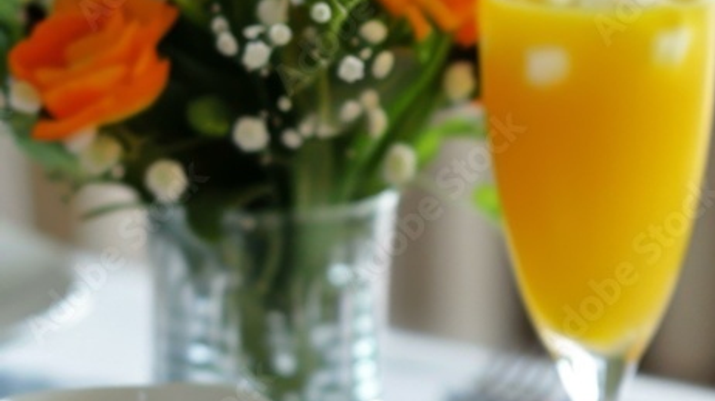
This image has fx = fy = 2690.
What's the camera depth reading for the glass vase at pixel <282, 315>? Approx. 85.7 centimetres.
